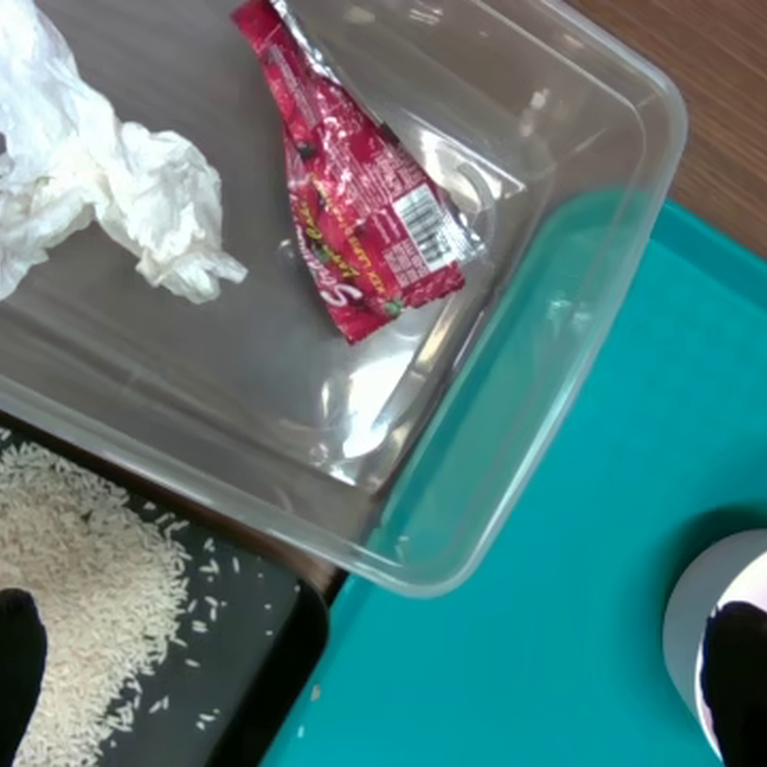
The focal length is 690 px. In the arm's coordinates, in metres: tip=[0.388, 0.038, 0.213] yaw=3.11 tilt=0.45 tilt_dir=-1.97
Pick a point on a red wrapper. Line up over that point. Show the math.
Red wrapper: at (386, 241)
Going straight down, the gripper lands at: (290, 441)
Offset right in the image ≈ 0.037 m
Offset up in the image ≈ 0.086 m
Image right, in the arm's axes = (cos(yaw), sin(yaw)) = (cos(3.11), sin(3.11)) = (-1.000, 0.032)
Image up, in the arm's axes = (-sin(yaw), cos(yaw)) = (-0.032, -1.000)
Move = offset right * image right + offset up * image up = 0.037 * (-1.000, 0.032) + 0.086 * (-0.032, -1.000) = (-0.040, -0.085) m
Goal = tip + move = (0.388, 0.038) + (-0.040, -0.085) = (0.348, -0.047) m
Distance to move = sqrt((-0.040)^2 + (-0.085)^2) = 0.094 m
Lined up before the move (within 0.02 m)? 0.094 >= 0.02, so no
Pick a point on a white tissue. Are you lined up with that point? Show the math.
White tissue: at (88, 167)
Going straight down, the gripper lands at: (290, 441)
Offset right in the image ≈ -0.074 m
Offset up in the image ≈ 0.104 m
Image right, in the arm's axes = (cos(yaw), sin(yaw)) = (cos(3.11), sin(3.11)) = (-1.000, 0.032)
Image up, in the arm's axes = (-sin(yaw), cos(yaw)) = (-0.032, -1.000)
Move = offset right * image right + offset up * image up = -0.074 * (-1.000, 0.032) + 0.104 * (-0.032, -1.000) = (0.071, -0.106) m
Goal = tip + move = (0.388, 0.038) + (0.071, -0.106) = (0.459, -0.068) m
Distance to move = sqrt(0.071^2 + (-0.106)^2) = 0.128 m
Lined up (within 0.02 m)? 0.128 >= 0.02, so no
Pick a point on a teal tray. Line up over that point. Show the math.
Teal tray: at (761, 418)
Going straight down, the gripper lands at: (290, 441)
Offset right in the image ≈ 0.237 m
Offset up in the image ≈ 0.010 m
Image right, in the arm's axes = (cos(yaw), sin(yaw)) = (cos(3.11), sin(3.11)) = (-1.000, 0.032)
Image up, in the arm's axes = (-sin(yaw), cos(yaw)) = (-0.032, -1.000)
Move = offset right * image right + offset up * image up = 0.237 * (-1.000, 0.032) + 0.010 * (-0.032, -1.000) = (-0.237, -0.002) m
Goal = tip + move = (0.388, 0.038) + (-0.237, -0.002) = (0.151, 0.036) m
Distance to move = sqrt((-0.237)^2 + (-0.002)^2) = 0.237 m
Lined up before the move (within 0.02 m)? 0.237 >= 0.02, so no
